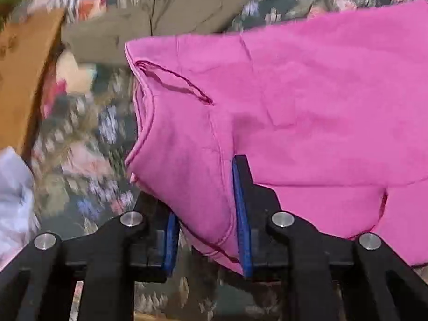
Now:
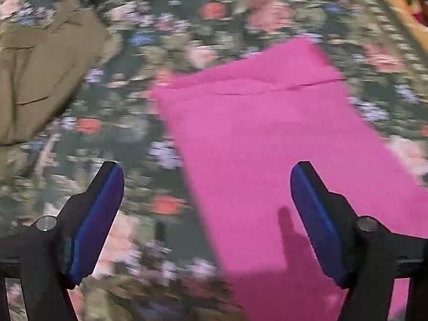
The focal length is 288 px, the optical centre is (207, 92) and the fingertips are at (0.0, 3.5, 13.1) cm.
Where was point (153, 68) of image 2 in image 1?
[306, 7]
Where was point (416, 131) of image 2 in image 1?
out of view
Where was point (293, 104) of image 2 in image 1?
[419, 49]
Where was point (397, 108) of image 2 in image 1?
out of view
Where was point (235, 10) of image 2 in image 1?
out of view
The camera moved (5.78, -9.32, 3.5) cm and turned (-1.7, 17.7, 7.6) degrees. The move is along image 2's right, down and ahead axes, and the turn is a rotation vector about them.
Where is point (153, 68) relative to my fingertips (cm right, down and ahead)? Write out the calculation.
Match in image 1: (306, 7)
Lens distortion: too large to triangulate
Depth ≈ 29.2 cm
Right of the camera = (x - centre x) * depth / focal length = (153 - 207) * 29.2 / 288 = -5.5 cm
Down from the camera = (y - centre y) * depth / focal length = (68 - 92) * 29.2 / 288 = -2.4 cm
From the fingertips = (right, down, depth) - fingertips = (-5.5, -2.4, 29.2) - (0.0, 3.5, 13.1) = (-5.5, -5.9, 16.1) cm
Between the fingers? no
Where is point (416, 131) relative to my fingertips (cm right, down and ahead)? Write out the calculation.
Match in image 1: out of view, so can't triangulate
Depth ≈ 23.1 cm
Right of the camera ≈ 21.1 cm
Down from the camera ≈ 3.9 cm
From the fingertips = (right, down, depth) - fingertips = (21.1, 3.9, 23.1) - (0.0, 3.5, 13.1) = (21.1, 0.4, 10.0) cm
Between the fingers? no
